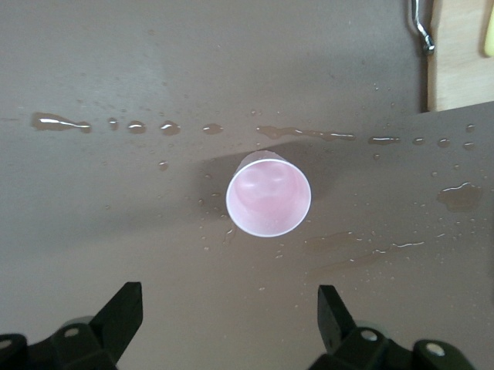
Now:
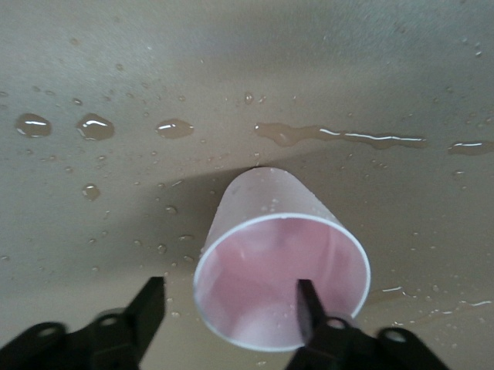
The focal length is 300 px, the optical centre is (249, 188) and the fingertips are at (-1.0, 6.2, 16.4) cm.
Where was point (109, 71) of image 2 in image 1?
[180, 98]
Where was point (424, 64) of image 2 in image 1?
[359, 89]
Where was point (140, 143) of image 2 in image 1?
[193, 137]
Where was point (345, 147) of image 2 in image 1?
[308, 140]
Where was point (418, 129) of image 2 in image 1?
[350, 129]
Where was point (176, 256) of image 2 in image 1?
[209, 207]
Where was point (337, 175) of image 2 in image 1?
[304, 156]
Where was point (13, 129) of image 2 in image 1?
[125, 129]
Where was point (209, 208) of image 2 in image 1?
[229, 175]
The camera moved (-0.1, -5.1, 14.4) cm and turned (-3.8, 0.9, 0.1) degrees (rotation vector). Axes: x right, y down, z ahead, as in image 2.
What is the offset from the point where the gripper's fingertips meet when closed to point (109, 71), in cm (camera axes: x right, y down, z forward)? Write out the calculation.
Match in image 1: (180, 98)
Lens distortion: small
Without the rotation = (180, 98) rotated by (3.8, -0.9, -0.1) degrees = (173, 76)
Parallax in x = 173 - 109 = 64 px
Pixels from centre = 173 - 249 = -76 px
Depth = (focal length · move right - pixels from centre · move ahead) / parallax = (300 · (-0.1) - (-76) · 14.4) / 64 = (-30 - (-1094.4)) / 64 = 1064.4 / 64 = 16.6 cm
Right of the camera = (x - centre x) · depth / focal length = (109 - 249) · 16.6 / 300 = -7.7 cm
Down from the camera = (y - centre y) · depth / focal length = (71 - 188) · 16.6 / 300 = -6.5 cm
Offset = (right, down, depth) - fingertips = (-7.7, -6.5, 16.6) - (-1.0, 6.2, 16.4) = (-6.7, -12.7, 0.2) cm
Would closing now pinch that exact spot? no
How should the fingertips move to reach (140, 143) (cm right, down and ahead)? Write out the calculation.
Match in image 1: (193, 137)
Lens distortion: small
Without the rotation = (193, 137) rotated by (3.8, -0.9, -0.1) degrees = (187, 116)
Parallax in x = 187 - 140 = 47 px
Pixels from centre = 187 - 249 = -62 px
Depth = (focal length · move right - pixels from centre · move ahead) / parallax = (300 · (-0.1) - (-62) · 14.4) / 47 = (-30 - (-892.8)) / 47 = 862.8 / 47 = 18.4 cm
Right of the camera = (x - centre x) · depth / focal length = (140 - 249) · 18.4 / 300 = -6.7 cm
Down from the camera = (y - centre y) · depth / focal length = (143 - 188) · 18.4 / 300 = -2.8 cm
Offset = (right, down, depth) - fingertips = (-6.7, -2.8, 18.4) - (-1.0, 6.2, 16.4) = (-5.7, -9.0, 2.0) cm
Would closing now pinch that exact spot? no
